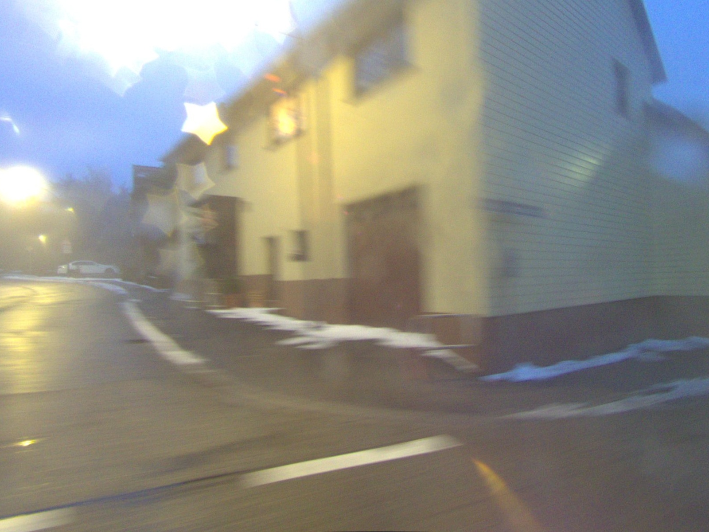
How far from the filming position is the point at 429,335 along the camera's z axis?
6948 millimetres

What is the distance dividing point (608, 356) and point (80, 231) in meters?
43.5

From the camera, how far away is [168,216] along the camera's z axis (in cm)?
2488

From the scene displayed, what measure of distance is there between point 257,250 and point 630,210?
946 cm

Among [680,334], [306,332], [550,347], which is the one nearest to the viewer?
[550,347]

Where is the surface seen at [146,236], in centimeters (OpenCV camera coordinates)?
(-1142, -155, 2485)

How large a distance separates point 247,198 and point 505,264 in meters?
8.47

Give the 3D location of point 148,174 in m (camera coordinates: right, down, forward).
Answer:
(-11.20, -4.79, 24.61)

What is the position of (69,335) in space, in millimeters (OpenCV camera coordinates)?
(-5861, 1390, 9382)

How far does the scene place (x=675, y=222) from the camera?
10181mm

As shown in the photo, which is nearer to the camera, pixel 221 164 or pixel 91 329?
pixel 91 329

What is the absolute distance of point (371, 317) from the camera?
851 centimetres

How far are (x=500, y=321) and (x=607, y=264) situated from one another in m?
4.10

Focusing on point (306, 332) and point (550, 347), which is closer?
point (550, 347)

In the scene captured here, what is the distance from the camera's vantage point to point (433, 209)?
687 cm

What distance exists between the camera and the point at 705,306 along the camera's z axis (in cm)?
973

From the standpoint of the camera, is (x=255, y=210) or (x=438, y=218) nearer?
(x=438, y=218)

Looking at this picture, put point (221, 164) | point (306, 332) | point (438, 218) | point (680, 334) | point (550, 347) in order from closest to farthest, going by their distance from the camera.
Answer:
point (438, 218) → point (550, 347) → point (306, 332) → point (680, 334) → point (221, 164)

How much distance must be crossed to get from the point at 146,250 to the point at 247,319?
583 inches

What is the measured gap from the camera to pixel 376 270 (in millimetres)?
8449

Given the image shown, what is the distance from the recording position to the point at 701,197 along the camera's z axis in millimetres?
9740

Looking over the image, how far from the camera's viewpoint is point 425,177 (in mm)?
7035

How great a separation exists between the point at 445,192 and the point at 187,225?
517 inches
